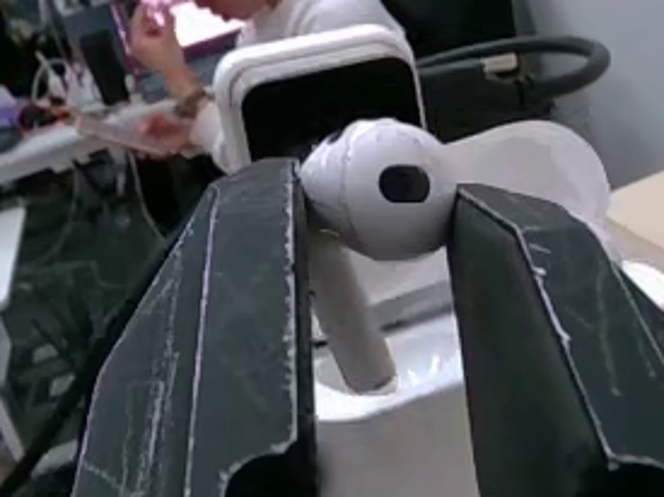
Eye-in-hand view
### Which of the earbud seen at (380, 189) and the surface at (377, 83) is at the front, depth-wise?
The earbud seen at (380, 189).

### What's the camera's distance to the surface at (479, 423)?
8.9 cm.

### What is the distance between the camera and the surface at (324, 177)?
9.9 cm.

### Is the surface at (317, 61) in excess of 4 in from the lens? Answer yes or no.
Yes.

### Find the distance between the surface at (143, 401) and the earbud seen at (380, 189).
4.1 cm.

